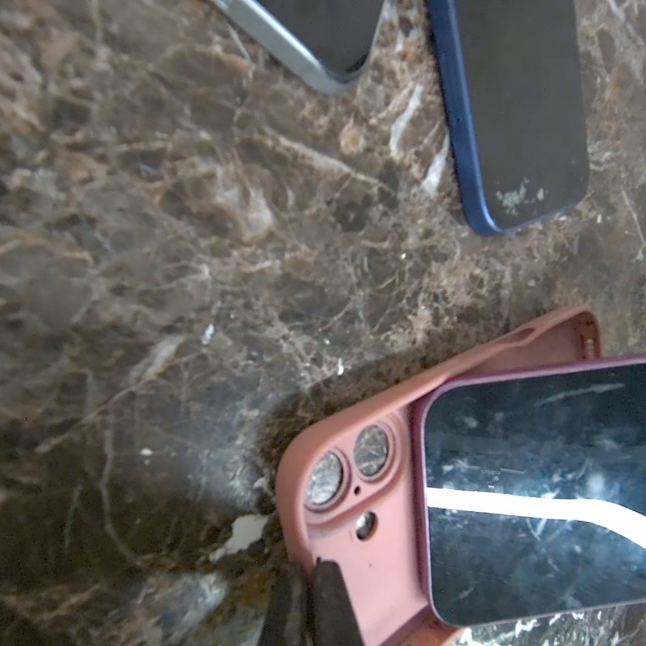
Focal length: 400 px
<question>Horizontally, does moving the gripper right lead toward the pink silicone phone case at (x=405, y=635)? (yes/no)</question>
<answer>yes</answer>
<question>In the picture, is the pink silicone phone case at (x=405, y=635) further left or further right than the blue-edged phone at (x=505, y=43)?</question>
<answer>left</answer>
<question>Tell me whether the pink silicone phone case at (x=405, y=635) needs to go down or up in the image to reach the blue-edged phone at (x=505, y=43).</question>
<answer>up</answer>
